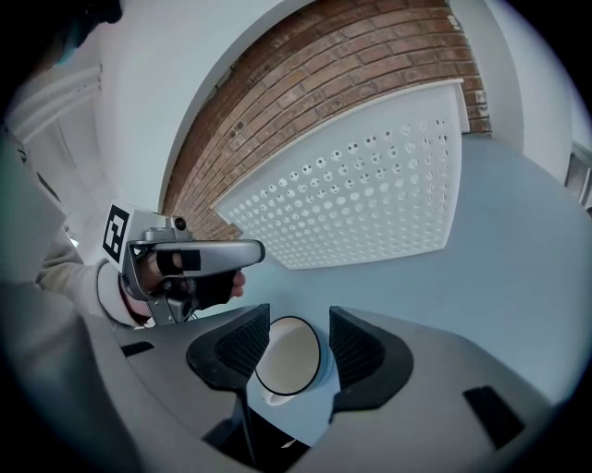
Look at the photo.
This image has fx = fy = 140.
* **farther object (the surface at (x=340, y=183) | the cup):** The cup
